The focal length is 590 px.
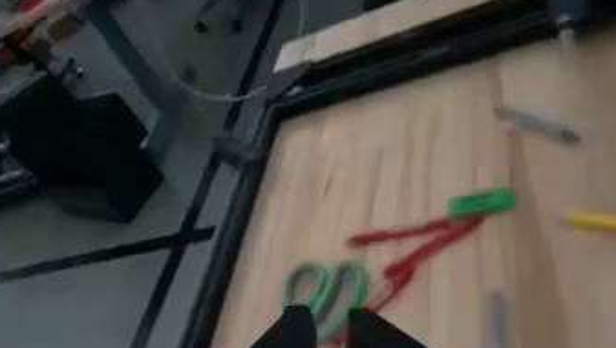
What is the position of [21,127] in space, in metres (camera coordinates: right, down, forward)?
(-1.026, -0.165, 2.095)

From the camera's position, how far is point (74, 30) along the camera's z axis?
4.063m

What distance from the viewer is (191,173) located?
98.02 inches

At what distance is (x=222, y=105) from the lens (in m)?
2.799

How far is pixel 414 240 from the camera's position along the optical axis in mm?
466

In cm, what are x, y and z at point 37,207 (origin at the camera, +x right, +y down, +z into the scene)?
(-137.0, 17.1, 293.2)

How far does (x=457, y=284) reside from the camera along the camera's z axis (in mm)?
416

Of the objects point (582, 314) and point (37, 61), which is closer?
point (582, 314)

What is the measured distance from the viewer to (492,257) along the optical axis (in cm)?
42.1

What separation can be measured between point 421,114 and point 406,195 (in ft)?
0.351

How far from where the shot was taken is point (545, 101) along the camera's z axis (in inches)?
20.25

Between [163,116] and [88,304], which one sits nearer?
[88,304]

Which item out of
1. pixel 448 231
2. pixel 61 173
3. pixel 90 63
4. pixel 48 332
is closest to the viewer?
pixel 448 231

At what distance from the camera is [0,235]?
290.1 cm

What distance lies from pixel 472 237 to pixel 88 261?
2191mm

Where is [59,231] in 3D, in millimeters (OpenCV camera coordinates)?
(-1137, 263, 2644)

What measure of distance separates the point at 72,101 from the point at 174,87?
869 mm

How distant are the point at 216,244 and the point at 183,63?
9.486 ft

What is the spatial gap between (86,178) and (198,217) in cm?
52.8

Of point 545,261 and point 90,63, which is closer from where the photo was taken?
point 545,261

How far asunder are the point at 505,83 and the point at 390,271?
221mm

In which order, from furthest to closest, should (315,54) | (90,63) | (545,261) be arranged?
(90,63) → (315,54) → (545,261)

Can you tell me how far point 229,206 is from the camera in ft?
1.972
